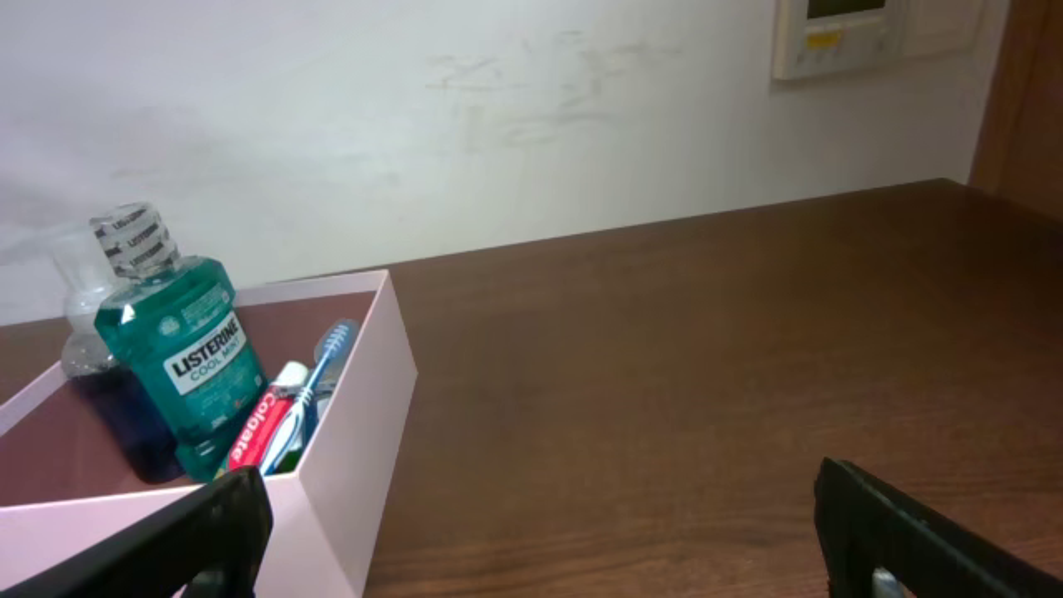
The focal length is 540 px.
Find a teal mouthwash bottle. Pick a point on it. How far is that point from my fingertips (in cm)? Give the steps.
Where the fingertips would meet: at (525, 495), depth: about 9.5 cm
Teal mouthwash bottle: at (168, 324), depth: about 30.0 cm
Ahead = object depth - fingertip depth = 30.0 - 9.5 = 20.5 cm
Right of the fingertips: about -20.0 cm
Down from the fingertips: about -2.0 cm
Distance = sqrt(ahead^2 + right^2 + down^2) = sqrt(20.5^2 + (-20.0)^2 + (-2.0)^2) = 28.7 cm
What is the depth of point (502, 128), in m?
0.574
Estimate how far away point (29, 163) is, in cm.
54.8
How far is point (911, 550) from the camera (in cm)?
6.6
